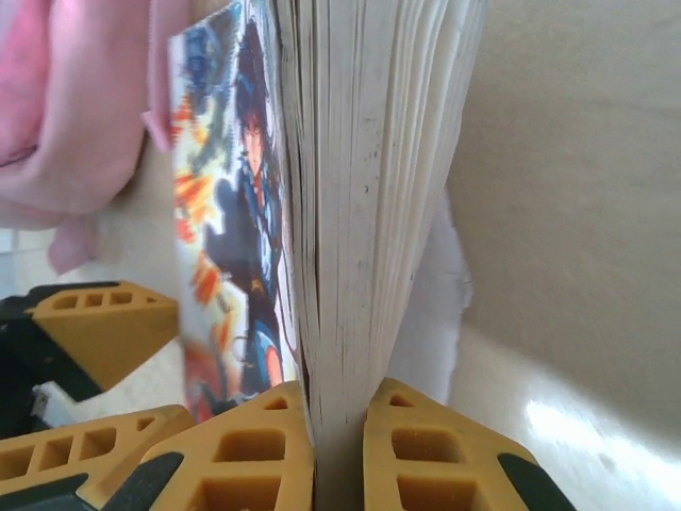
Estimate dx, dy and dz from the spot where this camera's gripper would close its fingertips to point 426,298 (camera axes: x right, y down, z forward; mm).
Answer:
(24, -21, 26)

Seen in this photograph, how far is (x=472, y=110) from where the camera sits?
102 mm

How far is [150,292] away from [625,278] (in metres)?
0.199

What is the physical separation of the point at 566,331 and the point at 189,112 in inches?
5.71

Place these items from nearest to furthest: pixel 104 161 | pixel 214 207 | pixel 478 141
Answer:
pixel 478 141, pixel 214 207, pixel 104 161

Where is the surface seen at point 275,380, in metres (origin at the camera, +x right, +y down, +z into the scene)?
(-0.022, 0.044, 0.146)

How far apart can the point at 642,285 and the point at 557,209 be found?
2.3cm

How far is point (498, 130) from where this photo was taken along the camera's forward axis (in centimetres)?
9.9

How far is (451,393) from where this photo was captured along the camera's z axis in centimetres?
11.9

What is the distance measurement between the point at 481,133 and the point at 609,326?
5.2 cm

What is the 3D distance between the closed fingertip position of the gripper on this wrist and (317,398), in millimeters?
27

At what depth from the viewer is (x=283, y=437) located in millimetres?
69

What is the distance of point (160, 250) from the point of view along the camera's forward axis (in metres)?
0.235

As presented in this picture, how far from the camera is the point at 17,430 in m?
0.178

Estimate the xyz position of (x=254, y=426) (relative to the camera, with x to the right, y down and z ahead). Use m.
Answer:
(-0.014, 0.030, 0.072)

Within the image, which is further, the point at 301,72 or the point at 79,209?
the point at 79,209

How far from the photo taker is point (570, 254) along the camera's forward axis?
9.2cm

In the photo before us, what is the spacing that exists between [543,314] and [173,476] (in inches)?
3.28

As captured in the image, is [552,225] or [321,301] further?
[552,225]

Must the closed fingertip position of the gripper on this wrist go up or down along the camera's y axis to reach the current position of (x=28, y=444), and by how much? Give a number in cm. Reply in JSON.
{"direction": "down", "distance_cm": 2.8}

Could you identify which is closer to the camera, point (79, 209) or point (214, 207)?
point (214, 207)

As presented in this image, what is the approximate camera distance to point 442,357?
119 millimetres

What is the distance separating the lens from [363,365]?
0.231ft

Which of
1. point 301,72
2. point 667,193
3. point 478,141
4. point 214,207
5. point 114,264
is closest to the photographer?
point 301,72

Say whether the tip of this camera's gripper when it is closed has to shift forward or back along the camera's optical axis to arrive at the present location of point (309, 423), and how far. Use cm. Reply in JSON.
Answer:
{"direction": "back", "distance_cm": 2.4}

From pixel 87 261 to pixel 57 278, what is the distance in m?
0.107

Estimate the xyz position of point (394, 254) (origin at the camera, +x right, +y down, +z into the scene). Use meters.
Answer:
(0.009, 0.000, 0.068)
